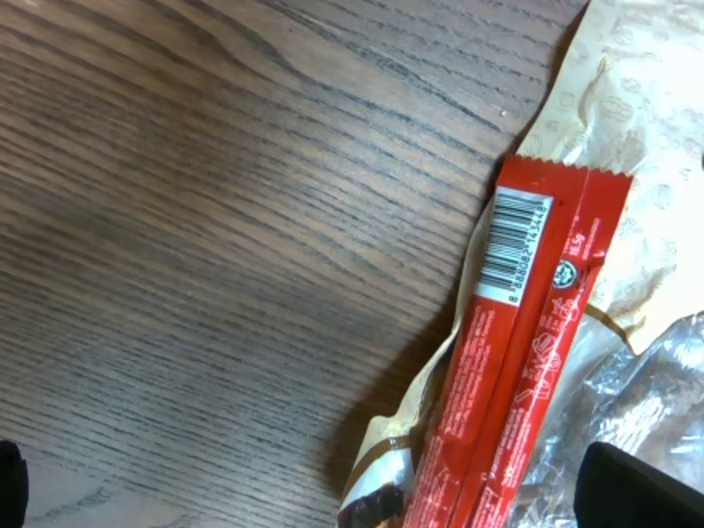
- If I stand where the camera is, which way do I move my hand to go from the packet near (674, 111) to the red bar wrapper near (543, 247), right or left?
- left
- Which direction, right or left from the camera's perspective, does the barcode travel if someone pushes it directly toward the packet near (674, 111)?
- right
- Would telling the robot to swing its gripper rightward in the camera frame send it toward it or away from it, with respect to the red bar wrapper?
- toward it
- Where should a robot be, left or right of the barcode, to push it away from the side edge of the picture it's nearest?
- right
